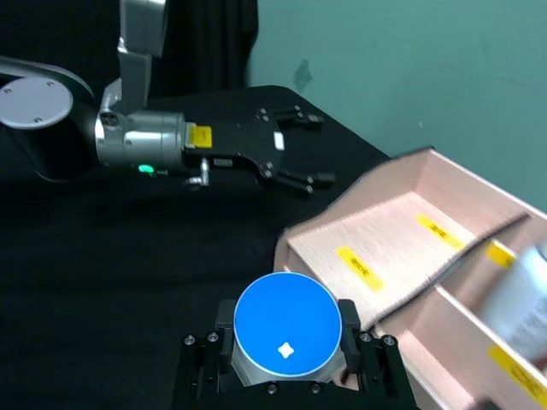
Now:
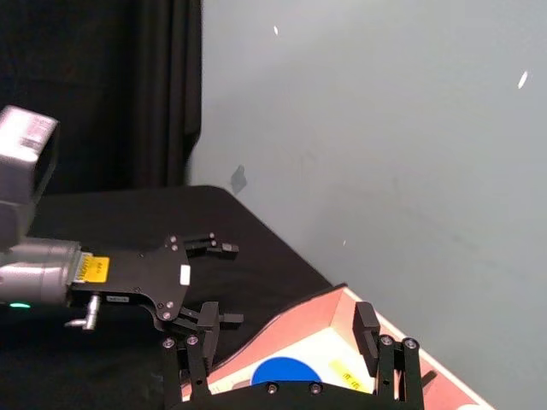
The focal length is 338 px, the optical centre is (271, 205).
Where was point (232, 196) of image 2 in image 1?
[296, 93]
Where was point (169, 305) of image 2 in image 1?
[269, 165]
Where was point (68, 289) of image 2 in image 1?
[182, 153]
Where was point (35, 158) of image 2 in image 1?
[164, 2]
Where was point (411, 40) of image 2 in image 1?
out of view
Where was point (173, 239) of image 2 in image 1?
[263, 111]
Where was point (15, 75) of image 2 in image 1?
out of view
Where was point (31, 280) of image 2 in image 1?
[153, 143]
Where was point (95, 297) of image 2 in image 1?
[204, 160]
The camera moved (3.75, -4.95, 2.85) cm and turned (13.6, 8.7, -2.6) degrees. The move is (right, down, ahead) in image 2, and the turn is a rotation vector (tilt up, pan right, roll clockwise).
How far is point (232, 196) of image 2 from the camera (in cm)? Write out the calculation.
Match in image 1: (296, 93)
Lens distortion: small
Corrected for the turn = (296, 93) rotated by (-13.6, -8.7, 2.6) degrees = (247, 177)
Shift in y = 177 − 196 = -19 px
Pixels from centre = 177 − 205 = -28 px
Depth = (focal length × move down − pixels from centre × move ahead) ÷ shift = (338 × (-4.95) − (-28) × 2.85) ÷ (-19) = (-1673.1 − (-79.8)) ÷ (-19) = -1593.3 ÷ (-19) = 83.9 cm
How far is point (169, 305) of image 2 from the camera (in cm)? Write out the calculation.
Match in image 1: (269, 165)
Lens distortion: small
Corrected for the turn = (269, 165) rotated by (-13.6, -8.7, 2.6) degrees = (217, 245)
Shift in y = 245 − 305 = -60 px
Pixels from centre = 245 − 205 = 40 px
Depth = (focal length × move down − pixels from centre × move ahead) ÷ shift = (338 × (-4.95) − 40 × 2.85) ÷ (-60) = (-1673.1 − 114) ÷ (-60) = -1787.1 ÷ (-60) = 29.8 cm
